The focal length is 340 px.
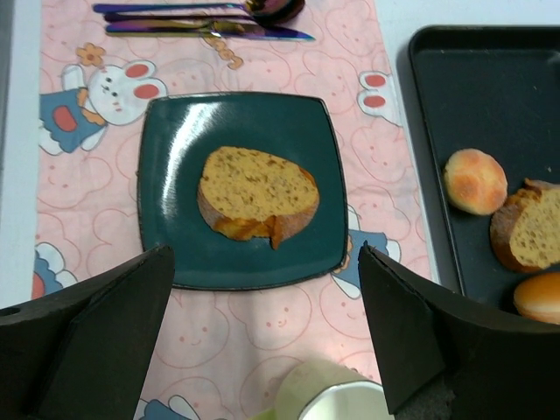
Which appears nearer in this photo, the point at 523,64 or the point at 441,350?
the point at 441,350

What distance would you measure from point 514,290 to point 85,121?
458mm

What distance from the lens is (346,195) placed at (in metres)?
0.323

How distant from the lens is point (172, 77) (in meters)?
0.344

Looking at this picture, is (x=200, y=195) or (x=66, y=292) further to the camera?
(x=200, y=195)

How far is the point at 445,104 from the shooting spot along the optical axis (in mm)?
385

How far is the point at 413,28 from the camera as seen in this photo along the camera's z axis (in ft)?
1.321

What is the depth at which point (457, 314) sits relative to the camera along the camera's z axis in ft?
0.249

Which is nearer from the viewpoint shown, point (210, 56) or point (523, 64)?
point (210, 56)

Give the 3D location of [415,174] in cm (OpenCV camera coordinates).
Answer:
(14.1, -4.3, 35.8)

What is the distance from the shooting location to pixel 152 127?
0.306m

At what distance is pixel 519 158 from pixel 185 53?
0.384 m

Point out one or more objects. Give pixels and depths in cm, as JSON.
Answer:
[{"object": "plate", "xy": [175, 166], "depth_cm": 30.6}]

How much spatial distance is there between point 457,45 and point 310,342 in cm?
37.4

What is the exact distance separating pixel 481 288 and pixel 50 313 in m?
0.373

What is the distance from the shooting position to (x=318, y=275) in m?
0.303

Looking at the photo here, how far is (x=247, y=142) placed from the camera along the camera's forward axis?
32.1cm

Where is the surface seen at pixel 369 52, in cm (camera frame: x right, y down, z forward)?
(10.1, -18.5, 38.5)
